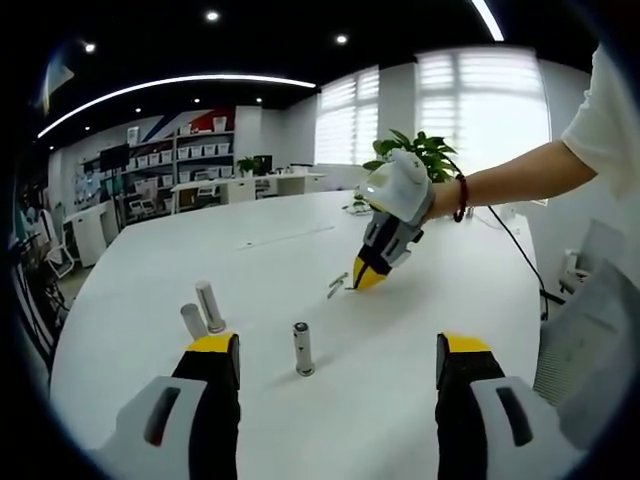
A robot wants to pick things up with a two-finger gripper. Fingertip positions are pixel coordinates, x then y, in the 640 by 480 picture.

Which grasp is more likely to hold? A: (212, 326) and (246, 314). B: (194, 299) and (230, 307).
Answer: B

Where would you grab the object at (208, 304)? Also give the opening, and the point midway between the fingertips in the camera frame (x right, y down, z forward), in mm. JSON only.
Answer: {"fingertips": [[194, 310], [224, 301]], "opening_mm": 42, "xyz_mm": [-148, 74, 212]}

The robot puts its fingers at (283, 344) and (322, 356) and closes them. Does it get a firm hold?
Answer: Yes

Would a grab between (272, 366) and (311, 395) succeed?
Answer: No

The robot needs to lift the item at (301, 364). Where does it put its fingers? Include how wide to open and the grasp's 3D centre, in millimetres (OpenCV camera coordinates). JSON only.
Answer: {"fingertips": [[283, 350], [322, 348]], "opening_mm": 35, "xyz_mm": [-28, 95, 172]}

